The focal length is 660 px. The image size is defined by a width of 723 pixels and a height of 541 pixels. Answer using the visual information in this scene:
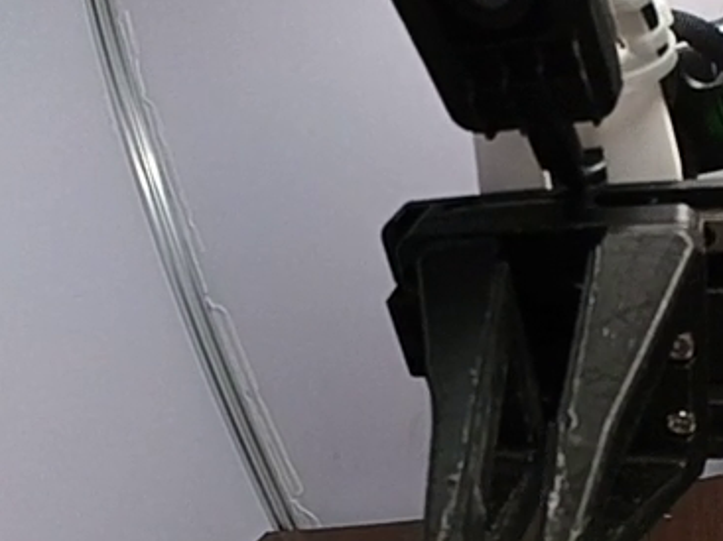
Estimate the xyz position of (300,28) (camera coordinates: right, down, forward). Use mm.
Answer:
(-83, -309, 812)

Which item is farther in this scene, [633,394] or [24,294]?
[24,294]

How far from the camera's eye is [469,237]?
0.146 meters

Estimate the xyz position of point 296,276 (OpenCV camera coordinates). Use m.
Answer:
(-0.088, 0.008, 0.899)

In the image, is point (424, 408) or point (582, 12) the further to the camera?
point (424, 408)

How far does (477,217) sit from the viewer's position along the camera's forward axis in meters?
0.153

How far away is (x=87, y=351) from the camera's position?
800 mm

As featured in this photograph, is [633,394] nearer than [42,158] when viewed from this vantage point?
Yes

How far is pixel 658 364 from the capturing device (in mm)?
110

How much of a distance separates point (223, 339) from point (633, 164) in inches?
34.55

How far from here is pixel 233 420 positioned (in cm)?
98.0

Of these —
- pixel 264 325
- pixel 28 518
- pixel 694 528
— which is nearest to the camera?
pixel 694 528

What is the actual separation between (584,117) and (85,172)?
0.875 meters

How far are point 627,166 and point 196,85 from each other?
0.848m

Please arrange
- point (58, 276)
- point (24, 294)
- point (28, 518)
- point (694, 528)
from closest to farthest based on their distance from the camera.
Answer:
point (694, 528), point (28, 518), point (24, 294), point (58, 276)

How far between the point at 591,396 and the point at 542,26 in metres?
0.065

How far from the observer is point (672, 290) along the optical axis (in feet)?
0.370

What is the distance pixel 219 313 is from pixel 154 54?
1.315 ft

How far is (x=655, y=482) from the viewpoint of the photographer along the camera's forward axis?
130mm

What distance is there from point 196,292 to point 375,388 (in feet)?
1.009

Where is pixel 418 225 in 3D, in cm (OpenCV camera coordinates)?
(1.4, -1.1, 16.1)

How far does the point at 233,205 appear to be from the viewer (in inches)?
36.26

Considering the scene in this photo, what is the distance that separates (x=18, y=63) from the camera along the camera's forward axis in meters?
0.809
